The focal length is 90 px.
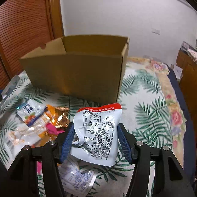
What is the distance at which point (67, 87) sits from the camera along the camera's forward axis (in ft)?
0.730

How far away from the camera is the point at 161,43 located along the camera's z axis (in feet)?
4.272

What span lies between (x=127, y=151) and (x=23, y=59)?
0.327m

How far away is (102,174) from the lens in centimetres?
12.0

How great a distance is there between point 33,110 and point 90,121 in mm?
156

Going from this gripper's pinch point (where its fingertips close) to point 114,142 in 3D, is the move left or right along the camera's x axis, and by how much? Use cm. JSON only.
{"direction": "right", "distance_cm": 2.4}

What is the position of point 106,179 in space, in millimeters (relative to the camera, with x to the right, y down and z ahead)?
(15, 135, 112)

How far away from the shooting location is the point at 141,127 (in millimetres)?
180

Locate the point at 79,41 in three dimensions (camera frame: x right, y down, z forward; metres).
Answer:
(-0.081, -0.248, 0.347)

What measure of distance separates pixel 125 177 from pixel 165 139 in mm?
115

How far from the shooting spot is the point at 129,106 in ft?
0.718

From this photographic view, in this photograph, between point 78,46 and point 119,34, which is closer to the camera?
point 78,46

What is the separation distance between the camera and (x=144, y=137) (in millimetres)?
162

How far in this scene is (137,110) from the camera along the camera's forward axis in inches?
8.29

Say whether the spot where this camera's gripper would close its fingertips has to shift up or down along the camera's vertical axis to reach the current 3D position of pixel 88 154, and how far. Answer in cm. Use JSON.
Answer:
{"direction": "down", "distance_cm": 3.1}

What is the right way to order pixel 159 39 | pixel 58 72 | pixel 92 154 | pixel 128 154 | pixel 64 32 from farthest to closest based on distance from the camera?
pixel 64 32
pixel 159 39
pixel 58 72
pixel 92 154
pixel 128 154

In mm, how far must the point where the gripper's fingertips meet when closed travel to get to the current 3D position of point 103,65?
95

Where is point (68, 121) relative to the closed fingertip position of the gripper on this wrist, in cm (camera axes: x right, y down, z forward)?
(-5.8, 0.8, 5.3)

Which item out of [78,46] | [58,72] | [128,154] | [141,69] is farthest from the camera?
[141,69]

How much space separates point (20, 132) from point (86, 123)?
0.145 metres

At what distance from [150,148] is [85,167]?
0.119m

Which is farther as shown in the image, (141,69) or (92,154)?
(141,69)

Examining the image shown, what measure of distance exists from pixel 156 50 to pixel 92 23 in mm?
1420

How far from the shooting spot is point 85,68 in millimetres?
162

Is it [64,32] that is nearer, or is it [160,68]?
[160,68]

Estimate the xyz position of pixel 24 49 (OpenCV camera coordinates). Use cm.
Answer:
(-73.0, -50.4, 61.6)

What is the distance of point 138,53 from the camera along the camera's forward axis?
5.466 ft
